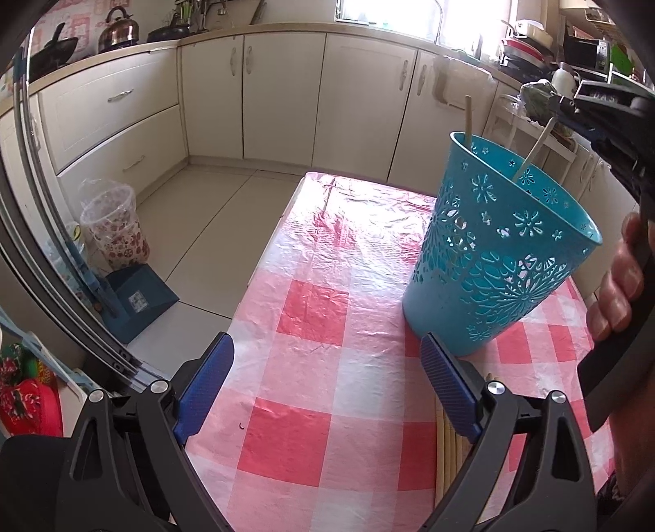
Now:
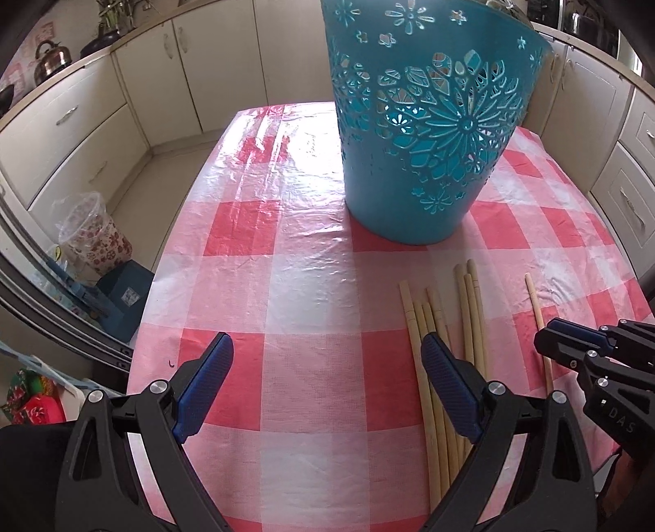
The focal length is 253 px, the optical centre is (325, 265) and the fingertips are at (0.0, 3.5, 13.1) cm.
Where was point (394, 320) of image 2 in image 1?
[427, 415]
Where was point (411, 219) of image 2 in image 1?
[454, 339]
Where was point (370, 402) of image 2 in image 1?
[402, 471]
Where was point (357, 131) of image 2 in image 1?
[445, 275]
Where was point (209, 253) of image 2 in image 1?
[282, 330]
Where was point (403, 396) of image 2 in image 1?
[425, 469]
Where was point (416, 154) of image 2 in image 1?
[482, 307]
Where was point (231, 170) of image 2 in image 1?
[303, 245]
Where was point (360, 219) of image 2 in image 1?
[412, 327]
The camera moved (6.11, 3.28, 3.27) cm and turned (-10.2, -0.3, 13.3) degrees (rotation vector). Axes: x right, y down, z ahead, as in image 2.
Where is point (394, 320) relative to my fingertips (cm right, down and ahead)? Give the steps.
Same point in image 1: (427, 415)
Lens distortion: too large to triangulate
Depth ≈ 14.4 cm
Right of the camera ≈ 4.1 cm
Down from the camera ≈ 3.2 cm
From the fingertips = (right, down, depth) - fingertips = (4.1, 3.2, 14.4) - (0.0, 3.5, 13.1) = (4.1, -0.3, 1.3) cm
Would closing now pinch that exact spot? maybe
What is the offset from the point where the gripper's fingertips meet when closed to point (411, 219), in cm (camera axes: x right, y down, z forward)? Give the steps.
Same point in image 1: (454, 339)
Lens distortion: too large to triangulate
Depth ≈ 15.3 cm
Right of the camera ≈ 5.5 cm
Down from the camera ≈ -3.0 cm
From the fingertips = (right, down, depth) - fingertips = (5.5, -3.0, 15.3) - (0.0, 3.5, 13.1) = (5.5, -6.5, 2.2) cm
Would closing now pinch that exact spot? no
